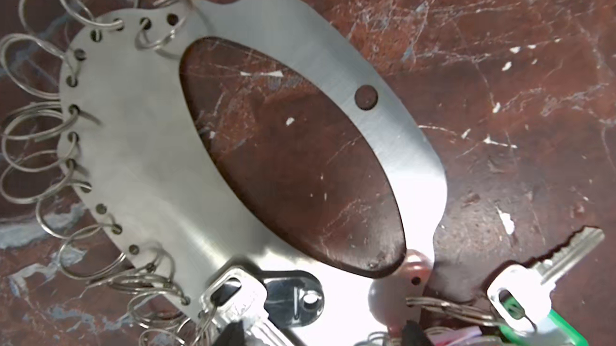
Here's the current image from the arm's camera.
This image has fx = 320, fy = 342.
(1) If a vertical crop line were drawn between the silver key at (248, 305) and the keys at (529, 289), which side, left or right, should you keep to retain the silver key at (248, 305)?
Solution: left
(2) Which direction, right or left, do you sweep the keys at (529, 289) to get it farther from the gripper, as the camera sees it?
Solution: right
